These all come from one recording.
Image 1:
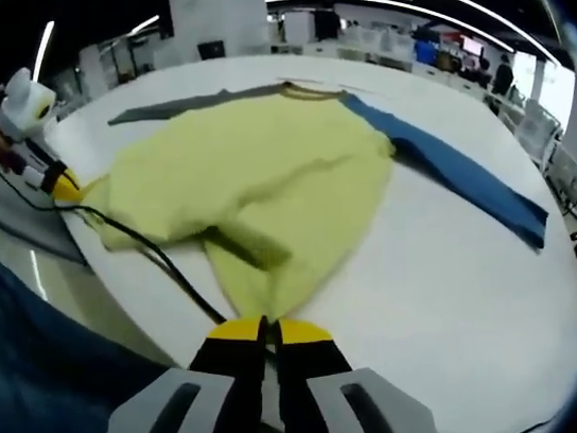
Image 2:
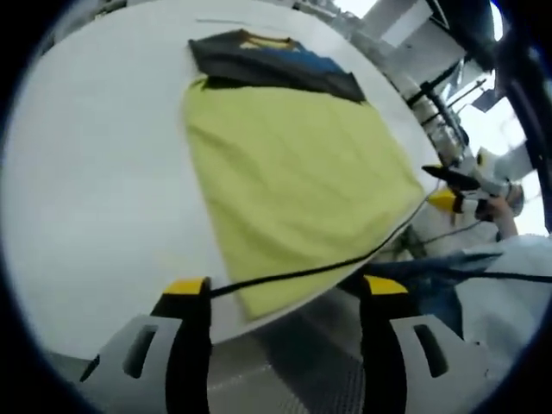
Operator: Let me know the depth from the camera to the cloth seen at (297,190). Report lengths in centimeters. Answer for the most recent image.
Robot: 17.3 cm
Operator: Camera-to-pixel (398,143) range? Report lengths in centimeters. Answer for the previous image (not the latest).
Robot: 23.4 cm
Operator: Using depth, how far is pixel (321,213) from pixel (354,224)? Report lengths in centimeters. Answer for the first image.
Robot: 2.6 cm
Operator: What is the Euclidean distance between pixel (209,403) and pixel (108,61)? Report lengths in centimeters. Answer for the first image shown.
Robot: 699.0 cm
